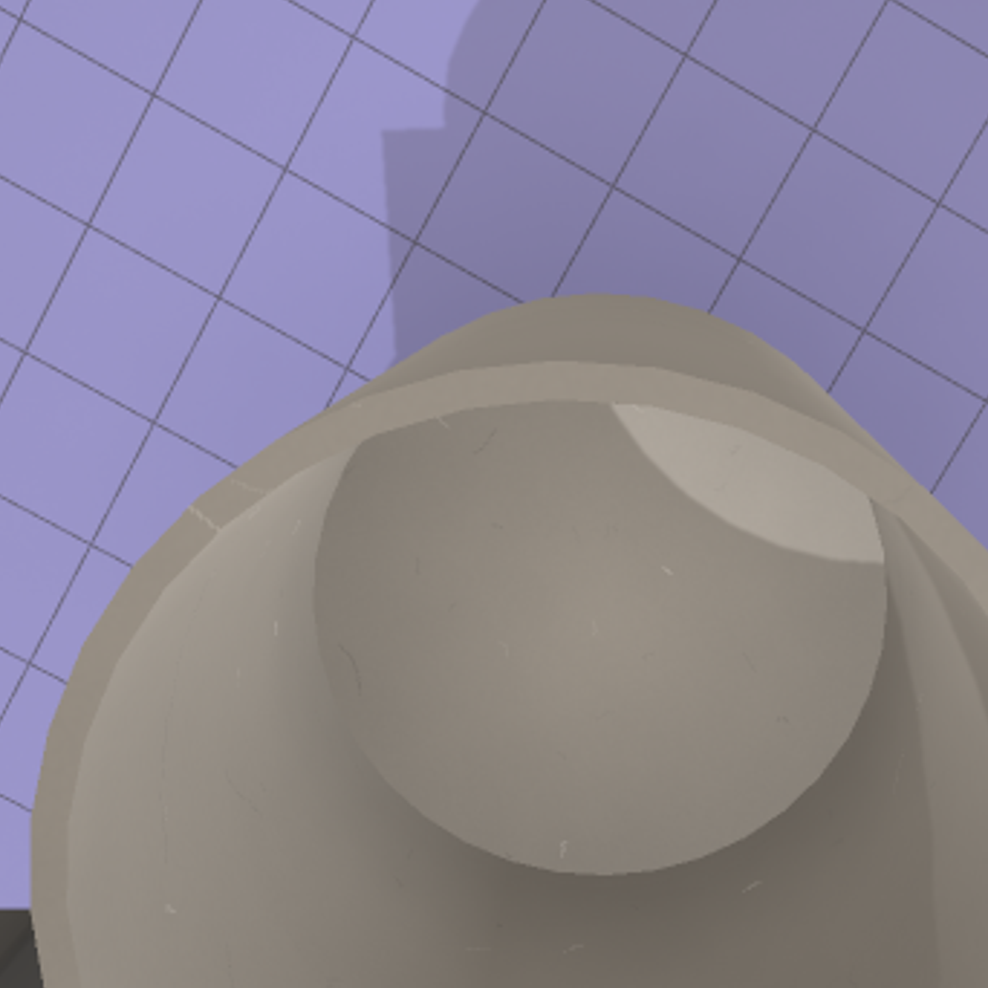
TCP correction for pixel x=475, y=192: left 1.8 cm and up 6.8 cm
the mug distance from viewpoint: 23.4 cm
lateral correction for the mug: left 0.6 cm
